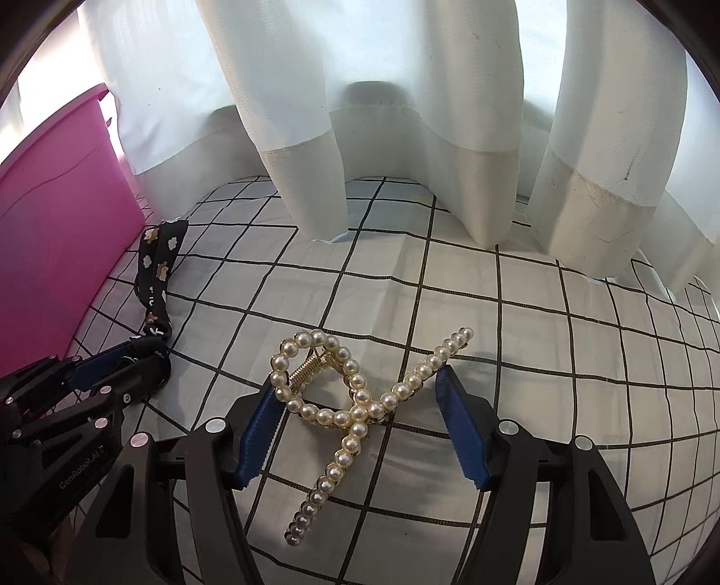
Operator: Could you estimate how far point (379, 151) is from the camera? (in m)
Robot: 0.215 m
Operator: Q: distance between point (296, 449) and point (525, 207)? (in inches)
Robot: 9.0 in
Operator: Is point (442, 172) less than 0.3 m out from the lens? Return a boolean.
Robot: true
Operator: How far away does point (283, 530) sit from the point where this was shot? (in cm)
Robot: 8.6 cm
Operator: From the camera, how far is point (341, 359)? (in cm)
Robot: 11.7 cm
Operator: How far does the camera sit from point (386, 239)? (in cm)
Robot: 17.8 cm
